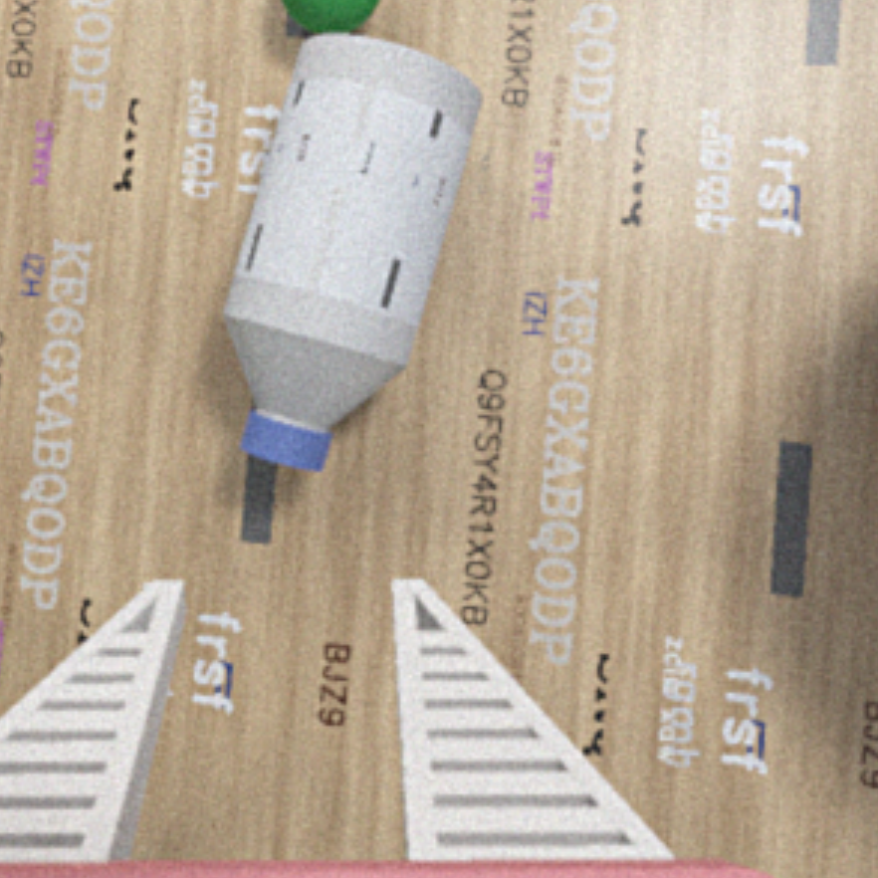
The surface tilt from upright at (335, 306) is 77 degrees.
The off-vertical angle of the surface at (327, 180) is 79 degrees.
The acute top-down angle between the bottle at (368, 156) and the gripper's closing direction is 74 degrees.
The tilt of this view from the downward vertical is 3 degrees.
